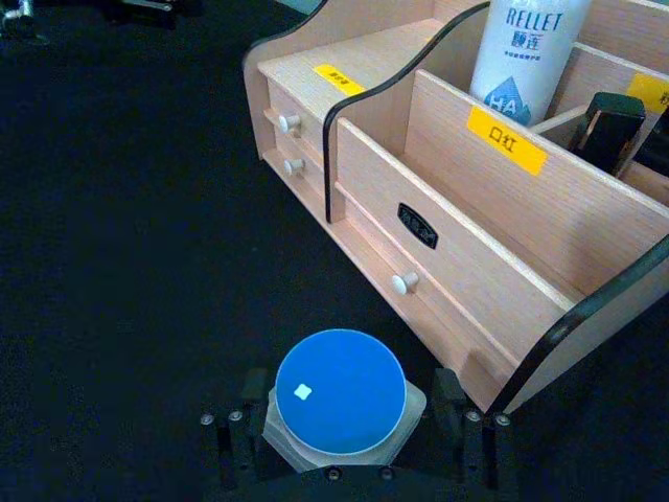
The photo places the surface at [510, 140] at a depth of 21 centimetres.
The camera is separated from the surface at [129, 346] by 24 centimetres.
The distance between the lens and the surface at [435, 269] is 21 centimetres.
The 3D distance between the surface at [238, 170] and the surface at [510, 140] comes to 23 centimetres.
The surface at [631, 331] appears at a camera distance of 24 centimetres.
